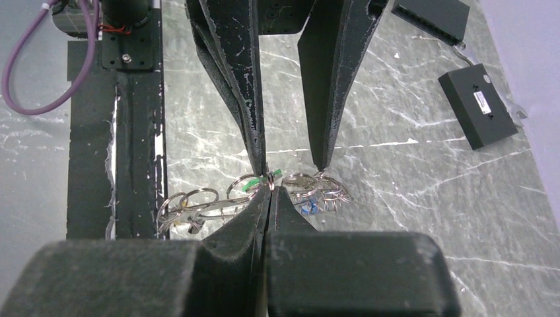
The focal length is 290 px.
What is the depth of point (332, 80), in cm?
12.4
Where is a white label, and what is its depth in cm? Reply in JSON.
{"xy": [479, 96], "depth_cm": 55.8}
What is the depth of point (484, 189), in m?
0.53
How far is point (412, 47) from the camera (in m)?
0.58
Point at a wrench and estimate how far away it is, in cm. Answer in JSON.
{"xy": [463, 52], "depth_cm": 61.1}
